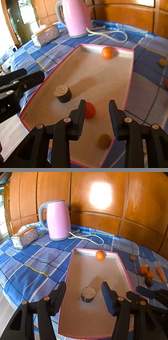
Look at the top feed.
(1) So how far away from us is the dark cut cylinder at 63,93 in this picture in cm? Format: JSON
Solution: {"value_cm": 18}
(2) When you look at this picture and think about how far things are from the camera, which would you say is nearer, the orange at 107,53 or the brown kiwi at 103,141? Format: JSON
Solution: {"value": "brown kiwi"}
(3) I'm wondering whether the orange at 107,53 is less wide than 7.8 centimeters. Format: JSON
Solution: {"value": true}
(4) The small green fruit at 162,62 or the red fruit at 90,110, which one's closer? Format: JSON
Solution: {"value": "red fruit"}
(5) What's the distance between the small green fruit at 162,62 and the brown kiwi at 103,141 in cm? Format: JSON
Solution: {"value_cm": 28}
